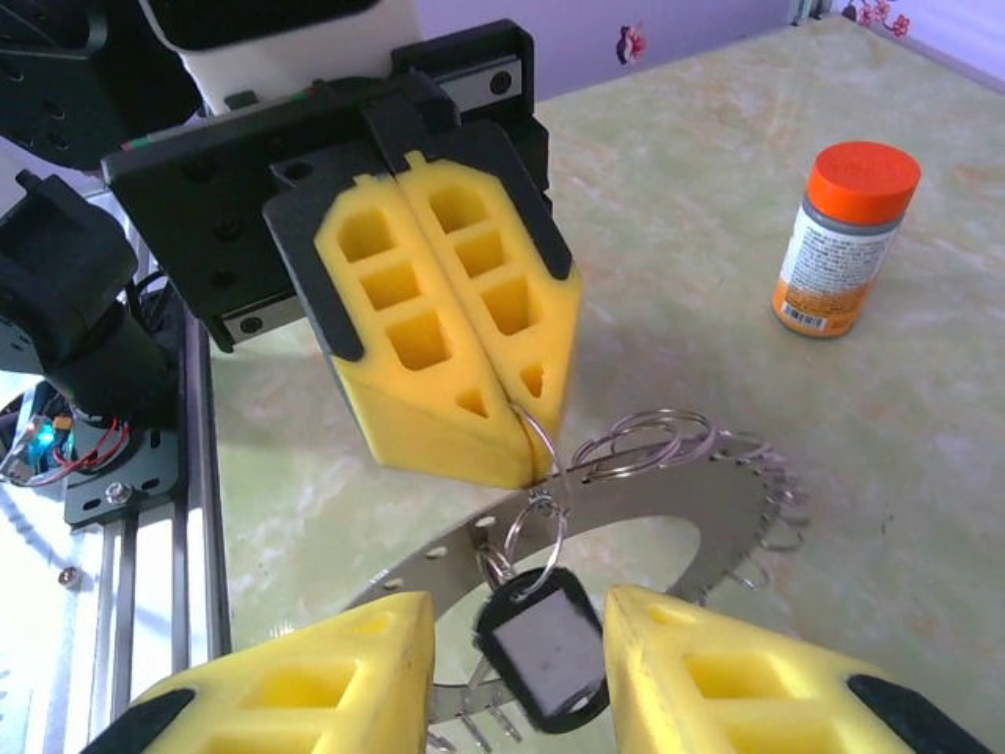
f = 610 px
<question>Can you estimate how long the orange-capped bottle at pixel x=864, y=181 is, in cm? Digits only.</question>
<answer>11.4</answer>
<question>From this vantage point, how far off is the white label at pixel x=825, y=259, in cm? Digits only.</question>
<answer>34.3</answer>
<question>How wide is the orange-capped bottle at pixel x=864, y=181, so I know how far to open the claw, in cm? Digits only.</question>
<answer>5.2</answer>
